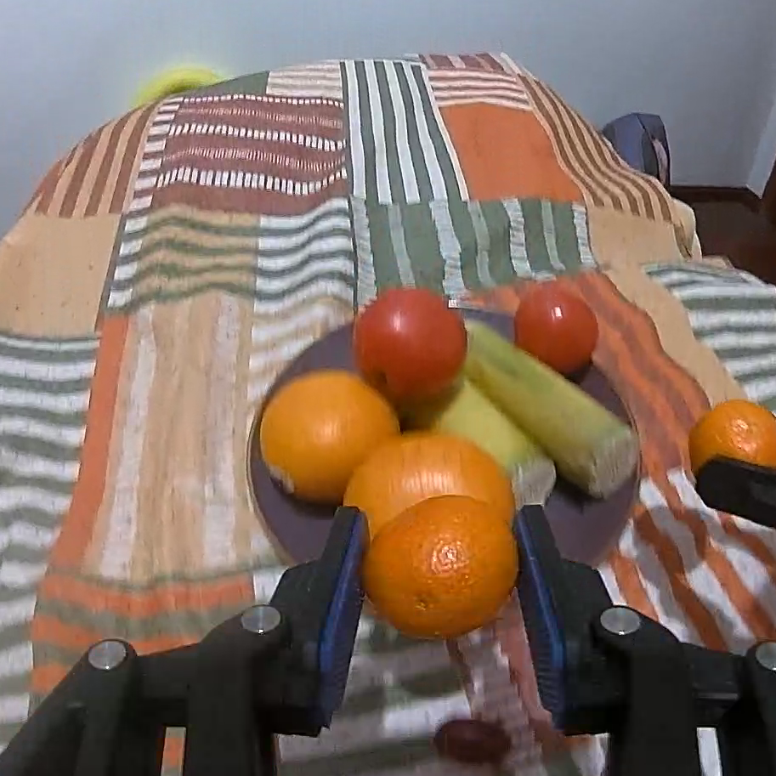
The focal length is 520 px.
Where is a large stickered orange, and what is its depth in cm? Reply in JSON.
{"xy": [439, 570], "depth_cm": 10.0}
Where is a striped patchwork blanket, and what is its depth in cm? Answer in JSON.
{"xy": [52, 494], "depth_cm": 22.7}
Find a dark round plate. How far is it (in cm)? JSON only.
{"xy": [586, 524], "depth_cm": 22.8}
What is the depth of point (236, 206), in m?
0.38
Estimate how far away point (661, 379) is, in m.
0.30
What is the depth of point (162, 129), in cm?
39.4
